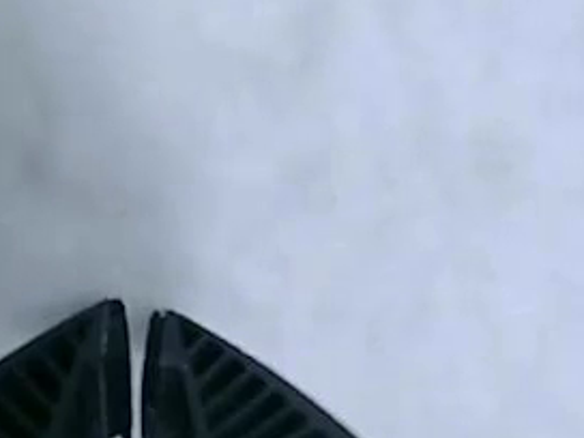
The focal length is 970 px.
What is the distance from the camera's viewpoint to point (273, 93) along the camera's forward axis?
105 mm

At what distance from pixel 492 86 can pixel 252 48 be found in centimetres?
2.6

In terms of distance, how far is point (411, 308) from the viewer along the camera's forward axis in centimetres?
12.0

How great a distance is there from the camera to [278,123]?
0.351ft

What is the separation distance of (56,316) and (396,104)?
0.048 metres

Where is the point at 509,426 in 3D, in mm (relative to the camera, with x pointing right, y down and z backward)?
(28, 27, -130)

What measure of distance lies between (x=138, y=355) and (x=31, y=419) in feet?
0.072

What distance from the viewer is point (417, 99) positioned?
107mm

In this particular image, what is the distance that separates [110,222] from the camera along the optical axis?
0.111m

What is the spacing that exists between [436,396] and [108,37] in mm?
62

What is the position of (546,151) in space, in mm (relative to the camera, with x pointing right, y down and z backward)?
(28, -7, -111)

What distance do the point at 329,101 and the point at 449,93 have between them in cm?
1.3

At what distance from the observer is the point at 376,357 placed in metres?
0.123

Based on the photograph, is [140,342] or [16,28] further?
[140,342]

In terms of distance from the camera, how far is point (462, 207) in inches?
4.48

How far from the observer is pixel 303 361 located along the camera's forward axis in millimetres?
123

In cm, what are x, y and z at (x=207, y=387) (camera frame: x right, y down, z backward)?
(-0.9, 1.8, -10.5)

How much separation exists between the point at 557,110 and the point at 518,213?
0.51 inches

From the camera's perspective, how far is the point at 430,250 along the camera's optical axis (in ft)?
0.381

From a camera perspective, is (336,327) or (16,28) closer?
(16,28)
